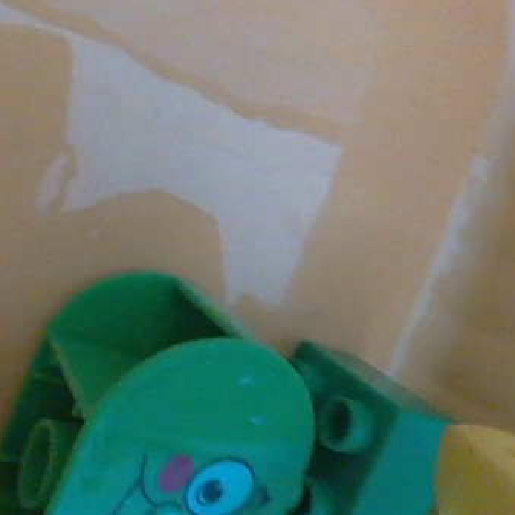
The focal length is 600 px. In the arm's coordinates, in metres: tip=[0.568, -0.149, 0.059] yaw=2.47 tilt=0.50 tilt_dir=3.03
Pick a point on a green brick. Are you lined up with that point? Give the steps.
Green brick: pixel (174, 476)
Where the gripper would land: (214, 458)
Error right in the image ≈ -0.008 m
Error up in the image ≈ 0.002 m
Image right, in the arm's axes = (cos(yaw), sin(yaw)) = (cos(2.47), sin(2.47)) = (-0.783, 0.622)
Image up, in the arm's axes = (-sin(yaw), cos(yaw)) = (-0.622, -0.783)
Move = error right × image right + error up × image up = -0.008 × (-0.783, 0.622) + 0.002 × (-0.622, -0.783) = (0.005, -0.007) m
Target = tip + move = (0.568, -0.149) + (0.005, -0.007) = (0.573, -0.156) m
Length of the move = √(0.005² + (-0.007)²) = 0.009 m
Lined up (within 0.02 m)? 0.009 < 0.02, so yes
